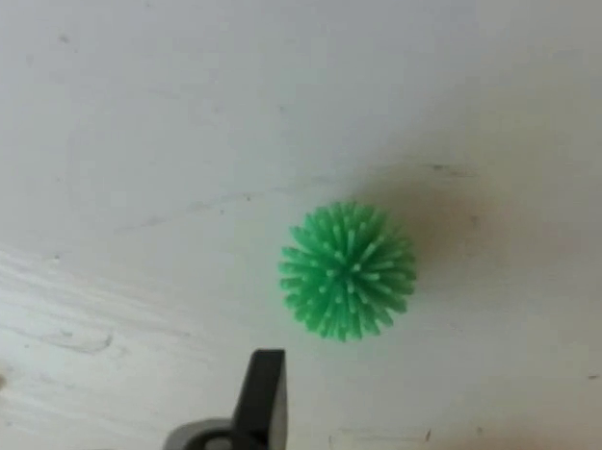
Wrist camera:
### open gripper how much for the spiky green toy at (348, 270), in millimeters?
Maybe 38 millimeters.

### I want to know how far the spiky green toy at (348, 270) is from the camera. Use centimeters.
Depth: 19.1 centimeters.

